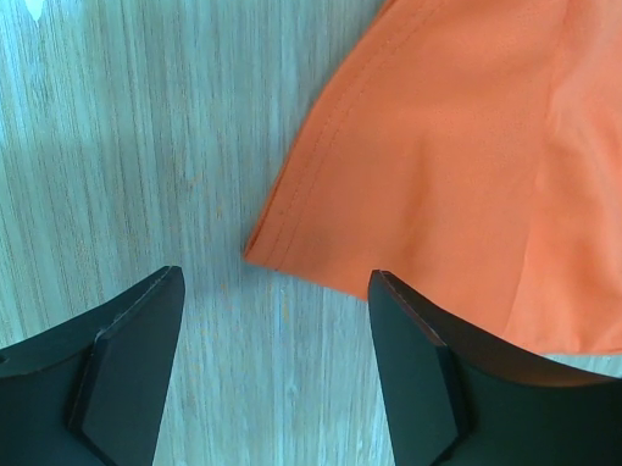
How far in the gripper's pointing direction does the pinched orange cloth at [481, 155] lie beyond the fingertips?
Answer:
6.7 cm
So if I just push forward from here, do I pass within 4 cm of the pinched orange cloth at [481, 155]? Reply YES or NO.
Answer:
NO
